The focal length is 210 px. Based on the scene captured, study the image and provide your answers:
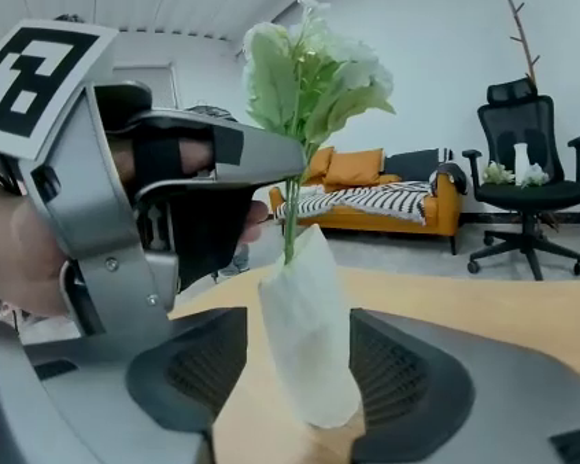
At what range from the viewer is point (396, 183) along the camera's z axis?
5.000ft

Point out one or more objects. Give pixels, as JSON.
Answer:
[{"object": "office chair", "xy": [531, 183]}, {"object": "small frosted white vase", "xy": [300, 287]}]

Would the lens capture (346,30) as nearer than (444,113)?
No

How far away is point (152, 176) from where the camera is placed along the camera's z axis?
10.1 centimetres

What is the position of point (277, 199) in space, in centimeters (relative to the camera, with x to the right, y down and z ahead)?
(-13.2, -34.0, 217.3)

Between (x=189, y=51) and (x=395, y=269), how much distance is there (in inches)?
139.69

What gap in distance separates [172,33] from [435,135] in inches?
135.59

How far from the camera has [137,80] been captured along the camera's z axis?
192.0 centimetres

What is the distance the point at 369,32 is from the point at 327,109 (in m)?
2.22

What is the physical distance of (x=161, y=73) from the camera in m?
2.08

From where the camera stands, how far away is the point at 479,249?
3.468 ft

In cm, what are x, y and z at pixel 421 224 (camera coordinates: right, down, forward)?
(79.1, -3.2, 112.4)

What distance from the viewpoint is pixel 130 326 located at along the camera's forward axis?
3.72 inches

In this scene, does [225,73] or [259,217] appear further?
[225,73]

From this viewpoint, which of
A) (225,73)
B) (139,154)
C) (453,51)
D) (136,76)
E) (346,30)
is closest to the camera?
(139,154)

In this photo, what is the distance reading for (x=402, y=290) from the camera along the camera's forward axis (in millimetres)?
344

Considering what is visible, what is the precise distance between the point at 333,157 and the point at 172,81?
8.020ft

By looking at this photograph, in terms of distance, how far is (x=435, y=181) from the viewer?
1034mm
